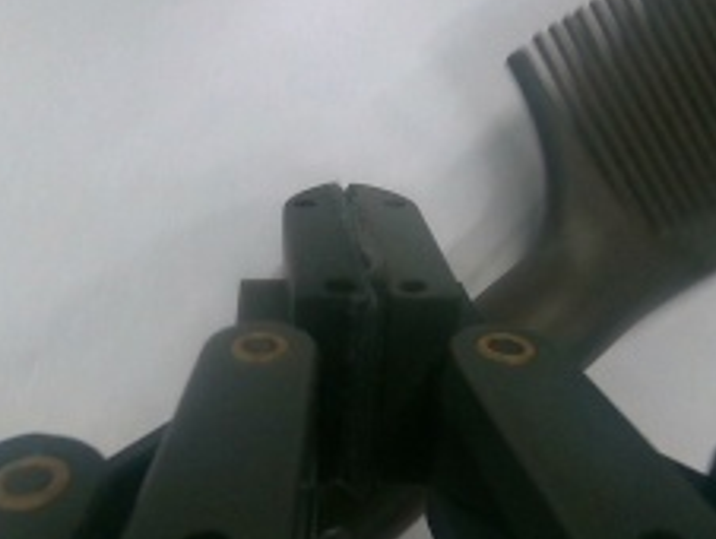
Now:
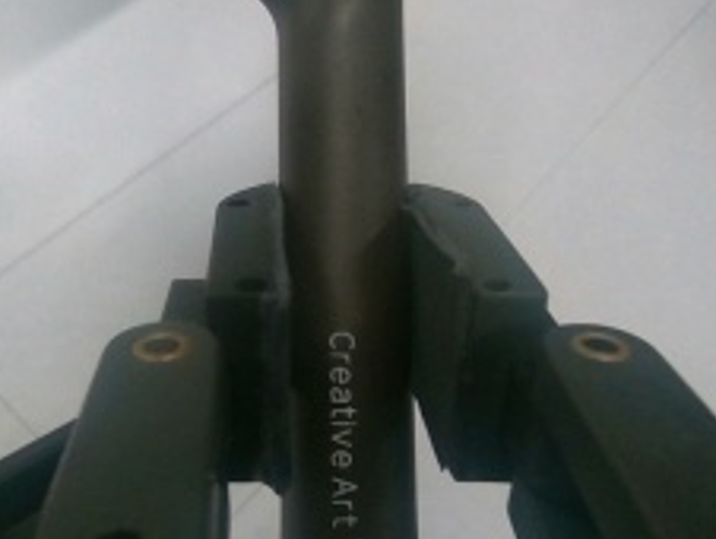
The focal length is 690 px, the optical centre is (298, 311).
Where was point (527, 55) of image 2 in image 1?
out of view
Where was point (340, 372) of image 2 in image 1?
moved
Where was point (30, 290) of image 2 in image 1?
hidden
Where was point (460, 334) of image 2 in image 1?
on the gripper
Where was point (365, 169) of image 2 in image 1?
moved
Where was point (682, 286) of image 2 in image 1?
out of view
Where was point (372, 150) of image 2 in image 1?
moved
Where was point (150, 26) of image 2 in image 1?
out of view
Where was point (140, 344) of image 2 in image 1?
on the gripper
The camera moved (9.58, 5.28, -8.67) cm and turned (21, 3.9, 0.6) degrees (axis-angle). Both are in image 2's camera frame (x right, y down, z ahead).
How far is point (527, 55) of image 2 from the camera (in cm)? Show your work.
Match in image 1: out of view, so can't triangulate
Depth by eye ≈ 26.1 cm
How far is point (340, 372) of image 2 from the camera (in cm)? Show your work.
Match in image 1: it moved, so can't triangulate
Depth by eye ≈ 9.5 cm
